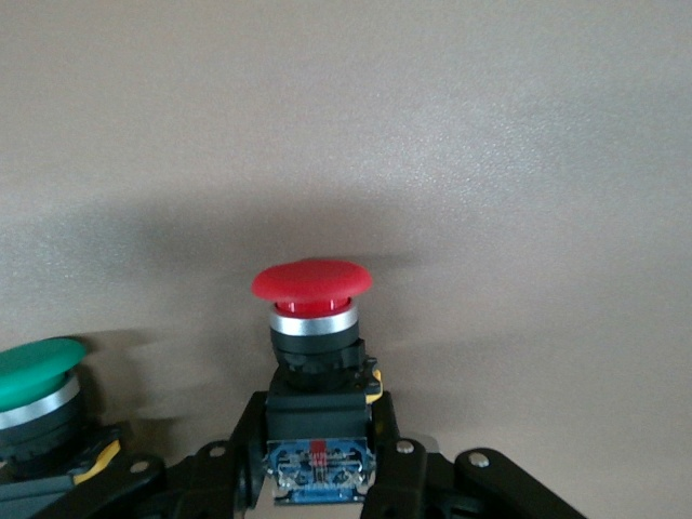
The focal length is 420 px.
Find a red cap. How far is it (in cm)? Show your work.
Pixel: (308, 289)
Opposite edges: (252, 288), (368, 288)
Size in pixels = 368 − 252 = 116 px
True size ≈ 3.8 cm
Depth = focal length × true size ÷ size in pixels = 420 × 3.8 ÷ 116 = 13.8 cm
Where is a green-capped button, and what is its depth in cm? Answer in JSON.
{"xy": [32, 368], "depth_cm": 13.8}
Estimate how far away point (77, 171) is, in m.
0.15
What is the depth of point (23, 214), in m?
0.15
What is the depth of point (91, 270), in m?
0.16
